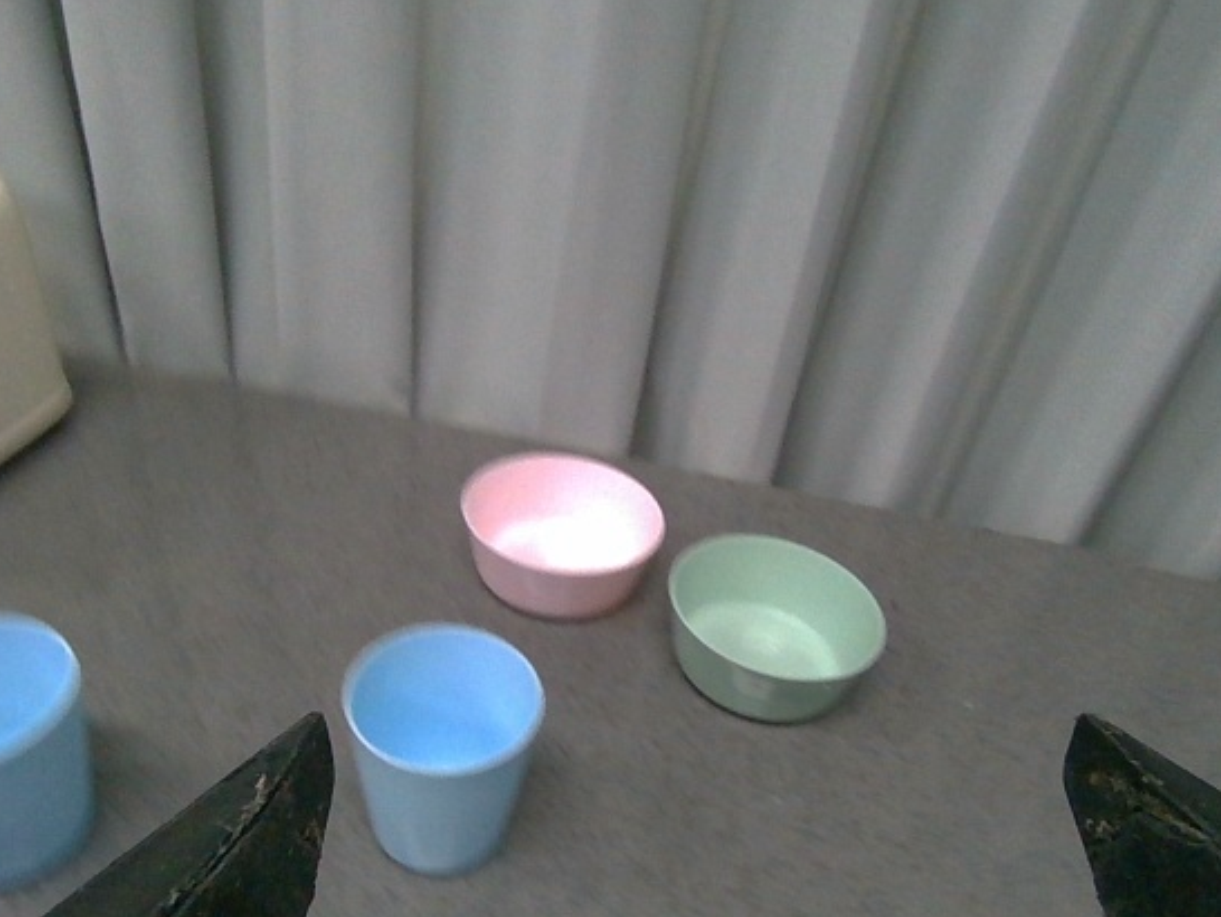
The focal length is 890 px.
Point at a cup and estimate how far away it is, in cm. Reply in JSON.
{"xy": [441, 701], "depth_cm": 39.7}
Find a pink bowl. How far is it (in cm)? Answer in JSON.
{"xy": [566, 528], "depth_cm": 58.8}
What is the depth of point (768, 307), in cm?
61.3
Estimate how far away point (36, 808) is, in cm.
32.6
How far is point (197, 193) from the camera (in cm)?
60.5
